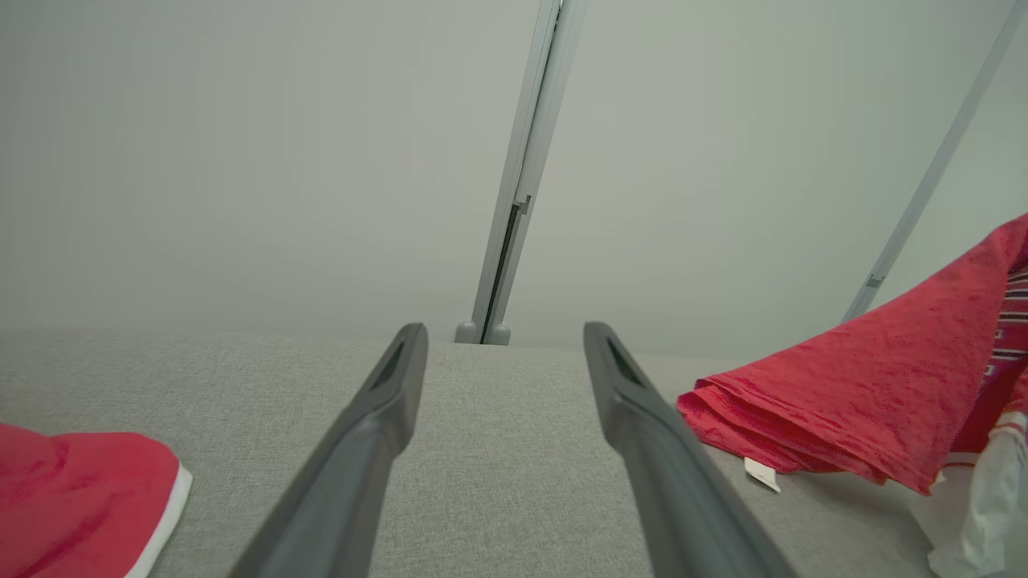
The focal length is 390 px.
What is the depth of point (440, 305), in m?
0.733
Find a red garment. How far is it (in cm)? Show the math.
Location: (851, 401)
Edge pixels: (856, 318), (937, 475)
Span in pixels = sqrt((937 - 856)^2 + (475 - 318)^2) = 177 px
Real span: about 13.7 cm
Distance from the camera = focal length * real span / span in pixels = 390 * 13.7 / 177 = 30.2 cm
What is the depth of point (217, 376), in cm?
29.8
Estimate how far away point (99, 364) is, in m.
0.283
